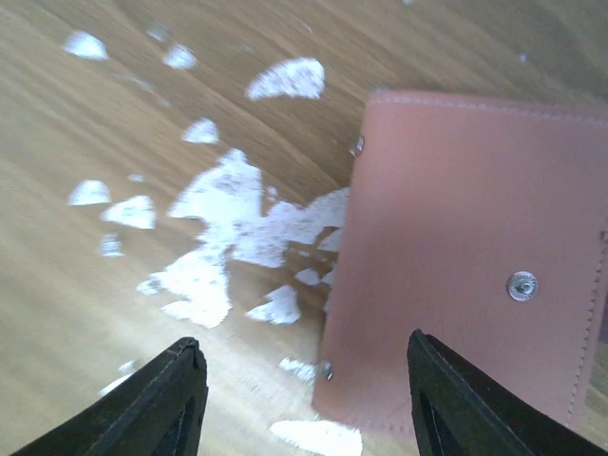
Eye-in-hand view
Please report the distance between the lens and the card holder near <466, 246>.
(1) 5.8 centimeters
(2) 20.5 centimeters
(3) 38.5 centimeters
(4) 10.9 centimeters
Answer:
4
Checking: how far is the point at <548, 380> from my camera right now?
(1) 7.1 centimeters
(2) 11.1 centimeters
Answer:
2
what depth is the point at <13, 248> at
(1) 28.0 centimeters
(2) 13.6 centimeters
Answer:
2
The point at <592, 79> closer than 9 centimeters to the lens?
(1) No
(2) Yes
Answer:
1
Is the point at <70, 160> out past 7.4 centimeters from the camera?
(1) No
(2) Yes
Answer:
2
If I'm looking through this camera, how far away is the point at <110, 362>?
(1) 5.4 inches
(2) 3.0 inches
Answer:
1
